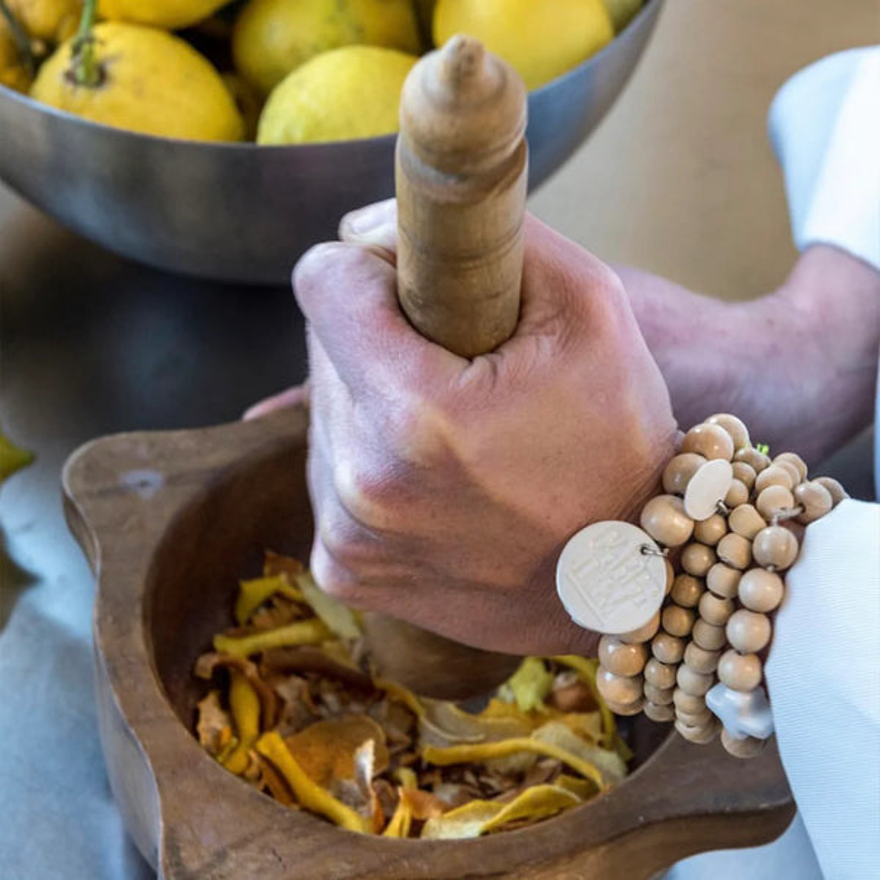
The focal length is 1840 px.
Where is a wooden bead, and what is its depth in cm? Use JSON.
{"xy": [666, 521], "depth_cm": 49.1}
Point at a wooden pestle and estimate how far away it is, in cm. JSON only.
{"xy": [459, 277], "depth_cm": 43.8}
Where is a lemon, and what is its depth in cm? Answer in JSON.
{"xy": [144, 85], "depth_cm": 64.0}
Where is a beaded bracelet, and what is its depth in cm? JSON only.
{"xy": [695, 584], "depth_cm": 50.3}
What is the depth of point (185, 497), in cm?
58.8
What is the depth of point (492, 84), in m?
0.388
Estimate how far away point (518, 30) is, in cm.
65.3
